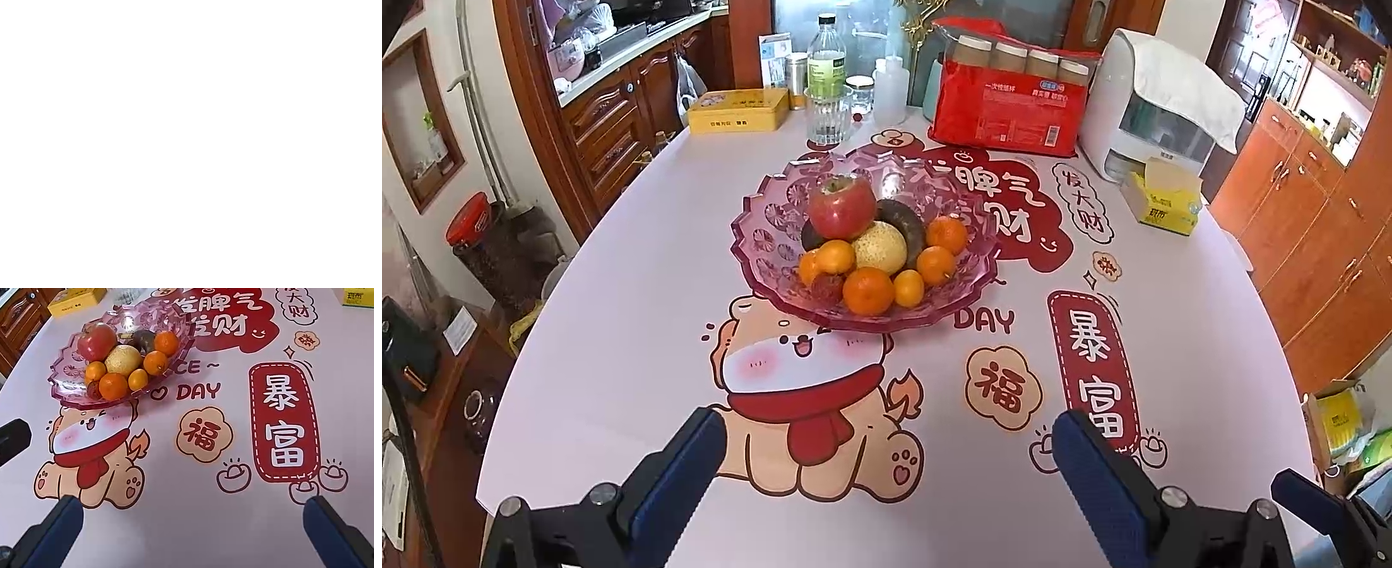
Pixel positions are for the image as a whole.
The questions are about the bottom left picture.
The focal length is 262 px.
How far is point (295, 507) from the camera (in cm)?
29.0
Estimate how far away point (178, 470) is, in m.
0.35
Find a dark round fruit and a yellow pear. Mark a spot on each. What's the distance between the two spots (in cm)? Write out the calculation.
Dark round fruit: pixel (143, 339), depth ~ 46.1 cm
Yellow pear: pixel (123, 359), depth ~ 39.8 cm
Gap across the image ~ 5.8 cm
Depth gap = 46.1 - 39.8 = 6.3 cm
Straight-line distance = sqrt(gap across the image**2 + depth gap**2) = sqrt(5.8**2 + 6.3**2) = 8.6 cm
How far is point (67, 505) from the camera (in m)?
0.10
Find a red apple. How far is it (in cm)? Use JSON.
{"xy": [97, 341], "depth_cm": 38.3}
